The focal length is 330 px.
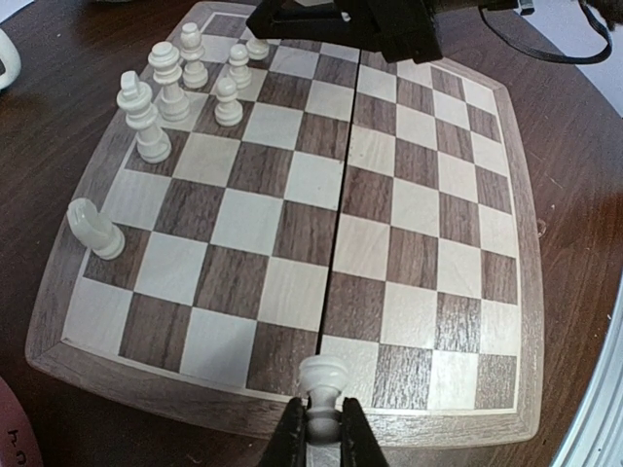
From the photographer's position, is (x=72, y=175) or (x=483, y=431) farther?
(x=72, y=175)

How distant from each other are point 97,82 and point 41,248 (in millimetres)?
138

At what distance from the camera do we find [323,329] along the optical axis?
14.5cm

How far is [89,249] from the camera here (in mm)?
134

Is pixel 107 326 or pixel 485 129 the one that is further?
pixel 485 129

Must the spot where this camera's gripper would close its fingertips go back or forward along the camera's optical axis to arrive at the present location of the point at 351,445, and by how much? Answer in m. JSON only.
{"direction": "back", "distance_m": 0.026}

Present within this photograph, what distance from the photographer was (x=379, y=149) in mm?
185

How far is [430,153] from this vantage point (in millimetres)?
194

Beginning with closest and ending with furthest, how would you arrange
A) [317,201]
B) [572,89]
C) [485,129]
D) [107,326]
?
[107,326] < [317,201] < [485,129] < [572,89]

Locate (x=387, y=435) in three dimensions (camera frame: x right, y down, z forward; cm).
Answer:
(3.1, 9.0, 13.3)

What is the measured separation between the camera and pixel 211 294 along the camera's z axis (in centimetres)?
14.0

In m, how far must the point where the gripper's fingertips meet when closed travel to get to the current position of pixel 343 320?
0.058

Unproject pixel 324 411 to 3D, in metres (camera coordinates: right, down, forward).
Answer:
(0.001, 0.048, 0.086)

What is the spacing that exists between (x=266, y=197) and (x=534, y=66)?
417 mm

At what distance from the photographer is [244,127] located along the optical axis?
173mm

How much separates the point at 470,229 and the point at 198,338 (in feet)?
0.520

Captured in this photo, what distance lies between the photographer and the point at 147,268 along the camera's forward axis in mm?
138

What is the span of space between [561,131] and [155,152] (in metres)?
0.392

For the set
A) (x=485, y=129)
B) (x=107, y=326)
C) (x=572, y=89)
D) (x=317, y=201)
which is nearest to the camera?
(x=107, y=326)

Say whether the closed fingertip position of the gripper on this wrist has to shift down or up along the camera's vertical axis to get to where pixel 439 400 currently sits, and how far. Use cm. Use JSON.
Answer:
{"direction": "down", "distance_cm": 2.5}

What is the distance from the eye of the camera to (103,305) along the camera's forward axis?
128 mm

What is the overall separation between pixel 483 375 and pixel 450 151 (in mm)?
139

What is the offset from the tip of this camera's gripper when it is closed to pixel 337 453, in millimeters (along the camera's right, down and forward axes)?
(8, 57, 54)

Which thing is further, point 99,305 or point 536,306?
point 536,306

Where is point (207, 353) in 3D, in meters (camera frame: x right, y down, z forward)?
(-0.049, 0.048, 0.131)

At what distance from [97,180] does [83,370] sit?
0.098 meters

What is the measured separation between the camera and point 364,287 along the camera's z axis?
0.509ft
